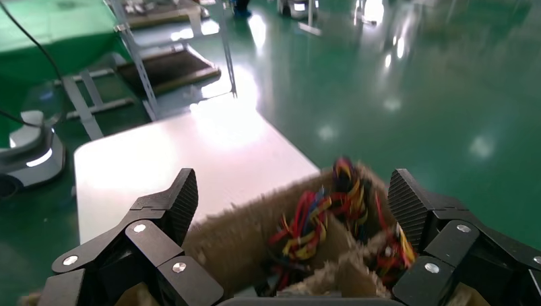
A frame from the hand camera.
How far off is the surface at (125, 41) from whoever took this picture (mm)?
Depth: 1329 millimetres.

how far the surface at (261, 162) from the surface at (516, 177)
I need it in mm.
Approximately 1653 millimetres.

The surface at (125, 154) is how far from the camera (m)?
Roughly 0.907 metres.

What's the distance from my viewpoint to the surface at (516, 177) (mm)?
Somewhere near 1646 millimetres.

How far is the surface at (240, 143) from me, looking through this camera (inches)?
Estimated at 35.6 inches.

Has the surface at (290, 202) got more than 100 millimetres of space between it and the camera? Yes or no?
yes

